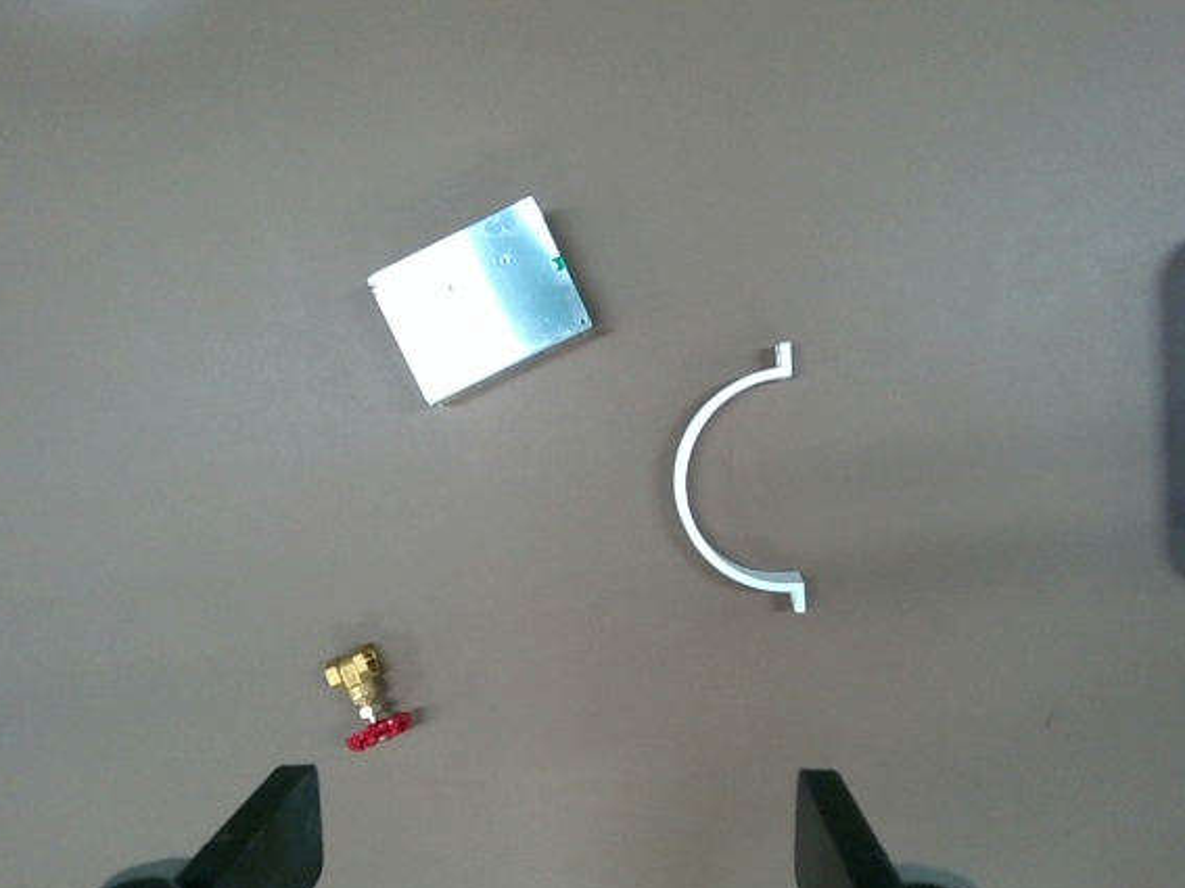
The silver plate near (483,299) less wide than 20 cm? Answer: Yes
